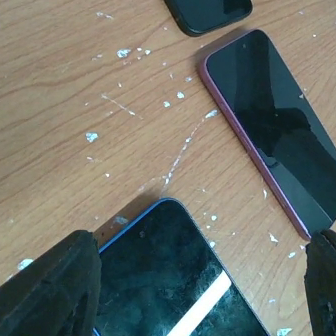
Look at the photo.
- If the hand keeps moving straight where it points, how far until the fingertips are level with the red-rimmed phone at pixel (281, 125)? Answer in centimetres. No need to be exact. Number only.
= 17
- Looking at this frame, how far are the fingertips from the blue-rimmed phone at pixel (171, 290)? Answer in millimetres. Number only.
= 115
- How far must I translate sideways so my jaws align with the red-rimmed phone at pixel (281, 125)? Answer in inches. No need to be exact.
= 2 to the right
